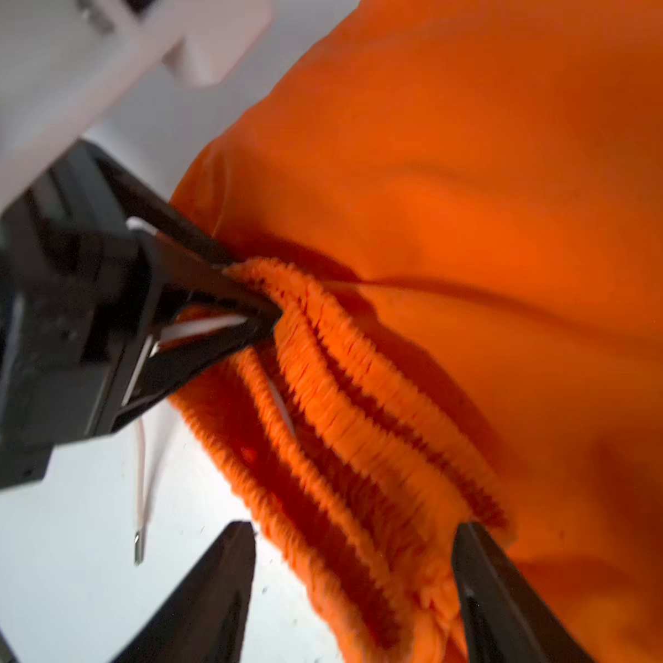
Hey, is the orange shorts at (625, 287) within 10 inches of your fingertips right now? yes
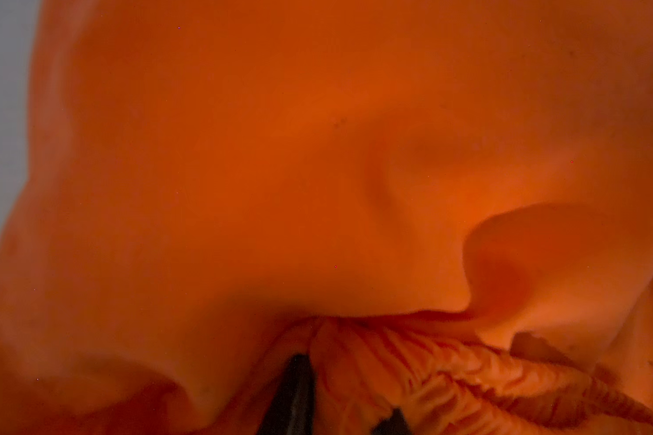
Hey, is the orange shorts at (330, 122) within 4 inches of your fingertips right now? yes
